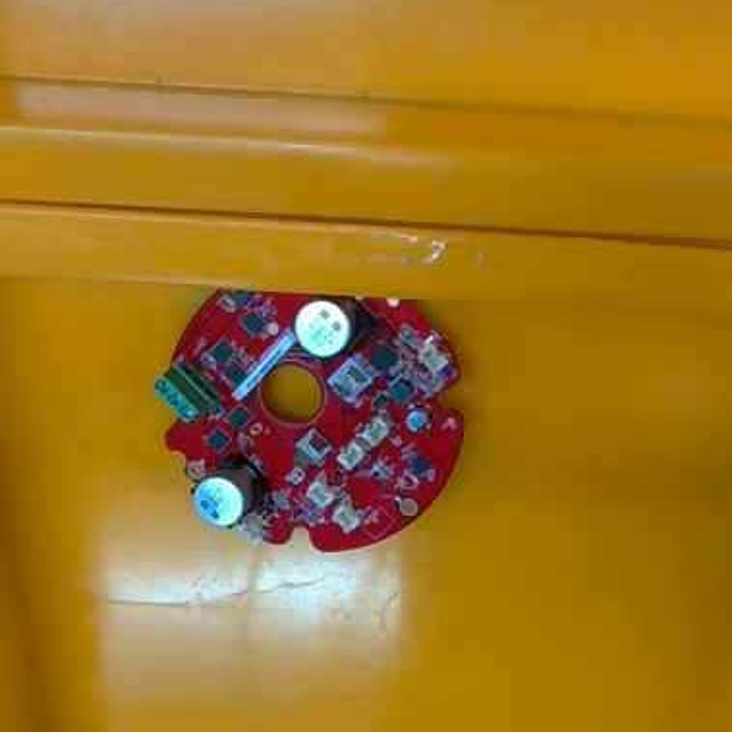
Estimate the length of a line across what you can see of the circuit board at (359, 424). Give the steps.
True size ≈ 8.6 cm
Opposite edges: (175, 415), (462, 430)
Size in the image = √((462 − 175)² + (430 − 415)²) = 287 px
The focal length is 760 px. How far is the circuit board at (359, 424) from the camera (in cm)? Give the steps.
Distance from the camera = focal length × true size / size in the image = 760 × 8.6 / 287 = 22.8 cm
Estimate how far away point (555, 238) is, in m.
0.155
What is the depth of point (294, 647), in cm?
28.3
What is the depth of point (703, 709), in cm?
29.4
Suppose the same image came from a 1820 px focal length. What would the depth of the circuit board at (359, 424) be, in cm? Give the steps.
Distance from the camera = focal length × true size / size in the image = 1820 × 8.6 / 287 = 54.5 cm
